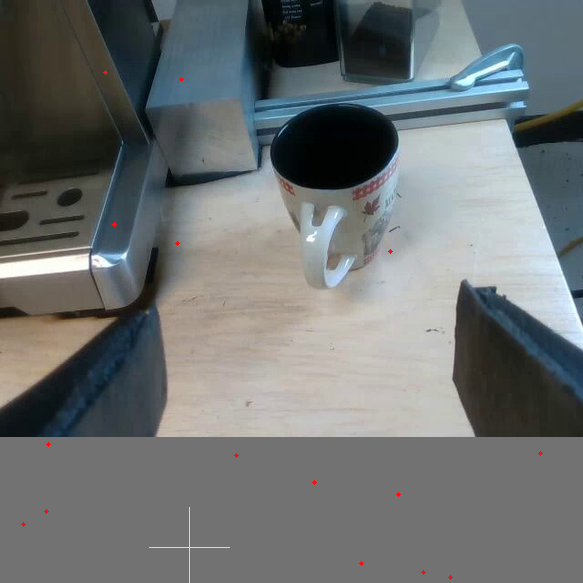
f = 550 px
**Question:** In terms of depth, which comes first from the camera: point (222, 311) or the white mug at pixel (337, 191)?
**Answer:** The white mug at pixel (337, 191).

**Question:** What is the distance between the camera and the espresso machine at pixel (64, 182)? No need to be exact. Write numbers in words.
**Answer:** Four hundred forty-three millimetres.

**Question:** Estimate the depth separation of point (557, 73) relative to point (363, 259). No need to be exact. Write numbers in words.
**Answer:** Eight hundred ninety-three millimetres.

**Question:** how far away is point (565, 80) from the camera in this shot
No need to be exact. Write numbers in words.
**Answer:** One thousand three hundred ten millimetres.

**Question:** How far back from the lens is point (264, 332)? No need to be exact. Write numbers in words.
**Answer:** Three hundred eighty-nine millimetres.

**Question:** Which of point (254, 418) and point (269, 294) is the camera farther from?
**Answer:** Point (269, 294).

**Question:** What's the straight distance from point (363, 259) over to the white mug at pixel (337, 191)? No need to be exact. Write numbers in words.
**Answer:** Eighty-seven millimetres.

